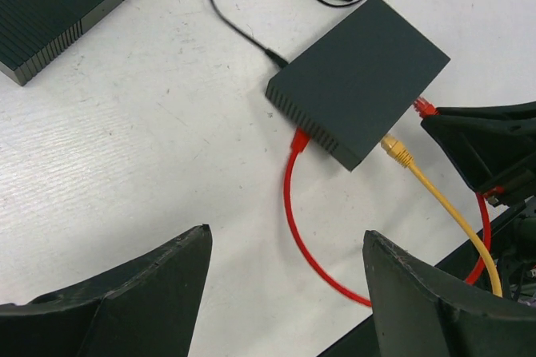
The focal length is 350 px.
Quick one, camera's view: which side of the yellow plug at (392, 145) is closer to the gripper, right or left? Left.
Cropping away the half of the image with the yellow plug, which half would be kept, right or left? Left.
